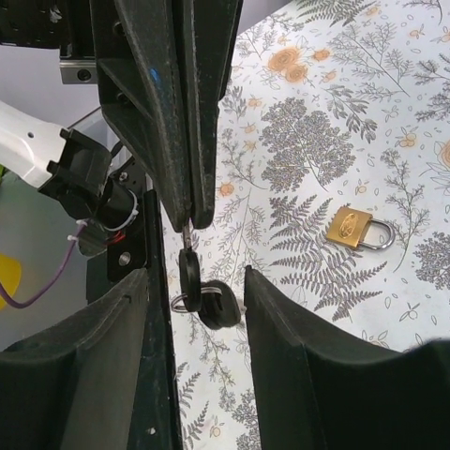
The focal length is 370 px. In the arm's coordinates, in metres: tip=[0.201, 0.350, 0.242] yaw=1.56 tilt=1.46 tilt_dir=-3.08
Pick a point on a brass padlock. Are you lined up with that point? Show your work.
Brass padlock: pixel (350, 225)
Where the gripper would land if it went straight down: (195, 276)
Error right in the image: about 0.047 m
Error up in the image: about 0.127 m
Image right, in the arm's axes = (cos(yaw), sin(yaw)) = (cos(1.56), sin(1.56)) = (0.011, 1.000)
Image up, in the arm's axes = (-sin(yaw), cos(yaw)) = (-1.000, 0.011)
Move = error right * image right + error up * image up = 0.047 * (0.011, 1.000) + 0.127 * (-1.000, 0.011) = (-0.126, 0.048) m
Goal = tip + move = (0.201, 0.350) + (-0.126, 0.048) = (0.075, 0.398) m
Distance to move = sqrt((-0.126)^2 + 0.048^2) = 0.135 m
Lined up (within 0.02 m)? 0.135 >= 0.02, so no
